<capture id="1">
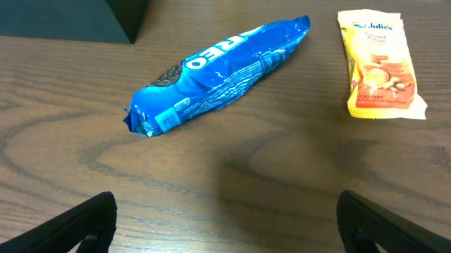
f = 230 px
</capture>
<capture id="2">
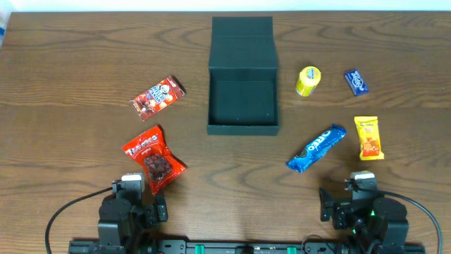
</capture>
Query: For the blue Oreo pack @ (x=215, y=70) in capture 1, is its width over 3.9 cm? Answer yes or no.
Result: Yes.
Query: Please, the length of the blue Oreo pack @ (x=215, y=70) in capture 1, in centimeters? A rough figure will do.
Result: 17 cm.
